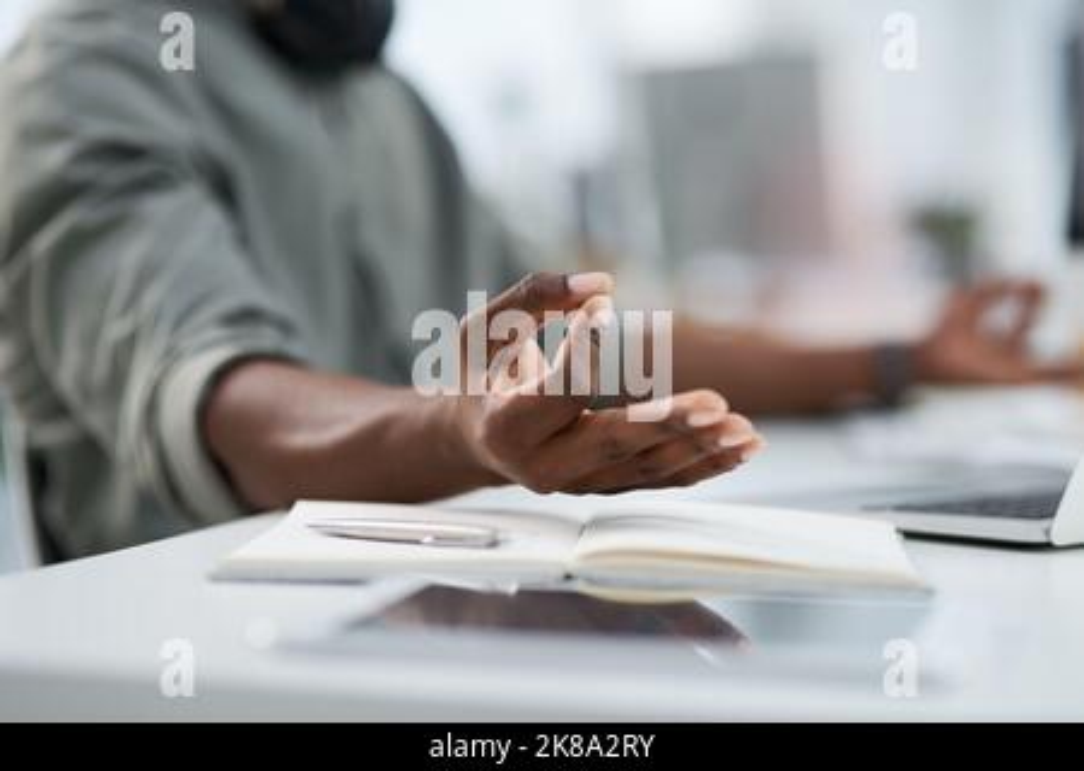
Does point (162,230) lie farther from the camera than the white pen?
A. Yes B. No
Answer: A. Yes
Does point (413,567) lie farther from the camera than point (177,398)?
A. Yes B. No
Answer: B. No
Depth estimate for the open notebook, please.
A. 1570 millimeters B. 2706 millimeters C. 529 millimeters D. 911 millimeters
Answer: D. 911 millimeters
Camera-to-point (632,577) range?
A. 437 millimeters B. 919 millimeters
Answer: B. 919 millimeters
How much distance lies between the open notebook @ (596,550) and the white pen @ (410,533), point to point?
A. 97 millimeters B. 183 millimeters
Answer: A. 97 millimeters
